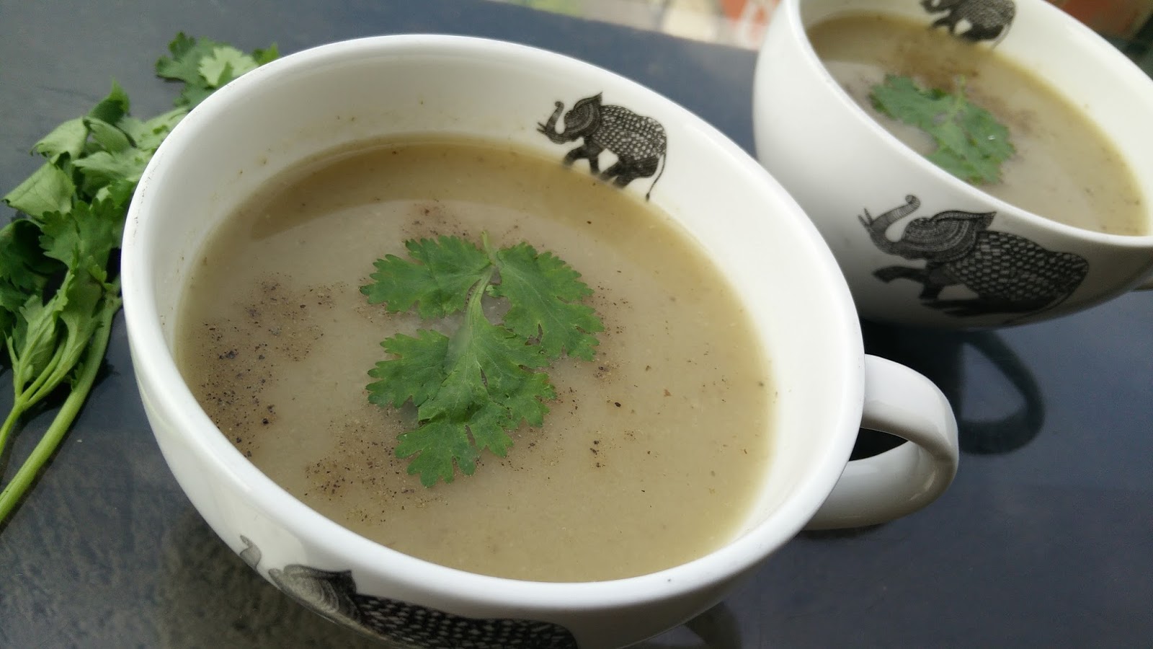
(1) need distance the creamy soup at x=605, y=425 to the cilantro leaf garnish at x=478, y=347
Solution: roughly 1.0 inches
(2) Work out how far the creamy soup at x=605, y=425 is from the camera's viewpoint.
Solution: Its depth is about 8.3 inches.
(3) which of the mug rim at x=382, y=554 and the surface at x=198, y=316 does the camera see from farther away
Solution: The surface at x=198, y=316 is the farther one.
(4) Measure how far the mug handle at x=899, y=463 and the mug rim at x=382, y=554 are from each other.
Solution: I'd say 3.6 inches.
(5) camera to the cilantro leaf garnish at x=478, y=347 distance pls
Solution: It's roughly 8.3 inches from the lens.
